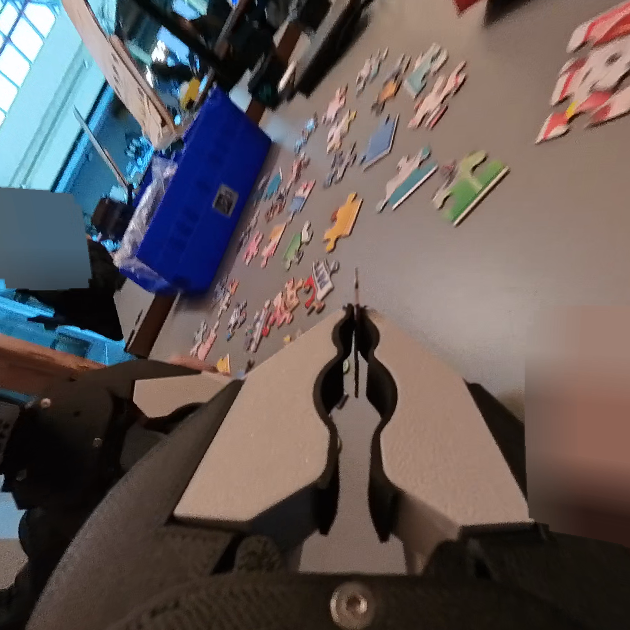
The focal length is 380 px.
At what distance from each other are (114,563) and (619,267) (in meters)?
0.16

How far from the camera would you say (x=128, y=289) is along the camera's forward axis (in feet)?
4.42

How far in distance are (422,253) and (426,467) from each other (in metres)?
0.17

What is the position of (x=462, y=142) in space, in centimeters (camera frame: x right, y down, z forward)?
(9.1, -10.2, 22.8)

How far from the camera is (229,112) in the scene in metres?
0.60

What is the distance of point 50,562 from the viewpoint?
0.29 m

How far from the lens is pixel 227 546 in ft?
0.20

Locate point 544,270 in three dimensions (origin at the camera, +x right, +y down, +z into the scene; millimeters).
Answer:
(95, -18, 147)

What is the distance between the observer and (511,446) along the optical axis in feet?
0.23

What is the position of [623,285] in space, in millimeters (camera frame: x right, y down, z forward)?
(106, -10, 120)

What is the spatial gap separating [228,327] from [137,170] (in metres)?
5.70

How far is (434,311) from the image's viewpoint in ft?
0.62

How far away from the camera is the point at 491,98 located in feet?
0.73

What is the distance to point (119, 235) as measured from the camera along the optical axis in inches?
97.17

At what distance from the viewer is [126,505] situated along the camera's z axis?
6.8 centimetres
